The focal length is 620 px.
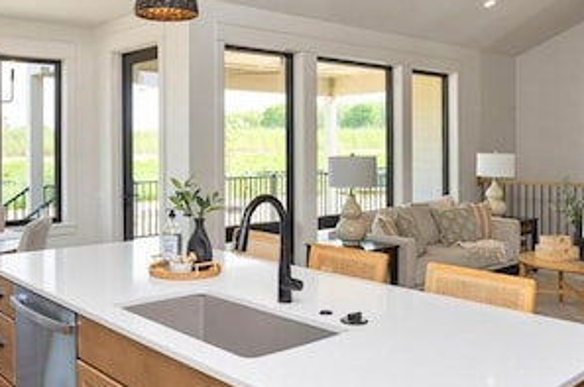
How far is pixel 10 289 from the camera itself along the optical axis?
104 inches

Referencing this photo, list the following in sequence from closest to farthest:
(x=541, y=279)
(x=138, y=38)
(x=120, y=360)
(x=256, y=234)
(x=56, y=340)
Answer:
1. (x=120, y=360)
2. (x=56, y=340)
3. (x=256, y=234)
4. (x=138, y=38)
5. (x=541, y=279)

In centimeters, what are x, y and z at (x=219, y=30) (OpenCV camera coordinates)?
(-63, -140, 523)

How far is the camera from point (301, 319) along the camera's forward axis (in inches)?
79.0

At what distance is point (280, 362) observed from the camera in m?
1.55

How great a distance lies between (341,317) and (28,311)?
4.18 ft

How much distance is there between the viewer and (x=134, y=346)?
186cm

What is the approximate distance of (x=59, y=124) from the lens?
20.9 ft

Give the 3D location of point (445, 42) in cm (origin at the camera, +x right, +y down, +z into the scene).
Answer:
(187, -188, 776)

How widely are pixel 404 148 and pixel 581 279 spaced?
2.31m

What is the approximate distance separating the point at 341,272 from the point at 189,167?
249 centimetres

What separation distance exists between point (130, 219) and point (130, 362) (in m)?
4.65

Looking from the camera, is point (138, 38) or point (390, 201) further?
point (390, 201)

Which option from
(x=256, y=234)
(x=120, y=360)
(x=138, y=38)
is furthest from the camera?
(x=138, y=38)

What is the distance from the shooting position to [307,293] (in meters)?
2.31

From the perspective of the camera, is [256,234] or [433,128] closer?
[256,234]

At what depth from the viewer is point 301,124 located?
603cm

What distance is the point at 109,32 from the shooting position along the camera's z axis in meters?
6.22

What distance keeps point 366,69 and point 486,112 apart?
2.13 m

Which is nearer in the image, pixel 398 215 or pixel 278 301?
pixel 278 301

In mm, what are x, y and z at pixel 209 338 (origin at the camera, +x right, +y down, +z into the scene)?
(-320, 550, 2371)

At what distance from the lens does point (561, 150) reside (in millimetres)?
8983

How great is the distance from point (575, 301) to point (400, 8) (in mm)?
3251
